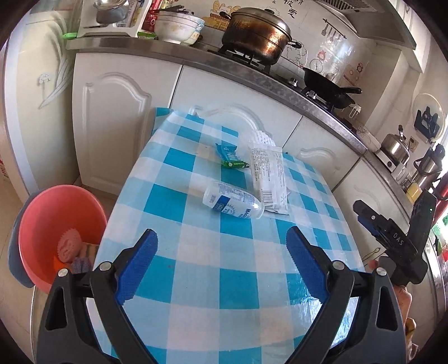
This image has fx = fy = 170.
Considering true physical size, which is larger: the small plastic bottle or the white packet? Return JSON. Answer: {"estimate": "white packet"}
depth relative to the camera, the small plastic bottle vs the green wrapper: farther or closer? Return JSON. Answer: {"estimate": "closer"}
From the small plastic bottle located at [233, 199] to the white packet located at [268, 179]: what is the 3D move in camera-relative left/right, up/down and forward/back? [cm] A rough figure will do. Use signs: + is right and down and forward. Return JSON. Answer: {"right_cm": 7, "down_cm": -3, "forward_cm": 7}
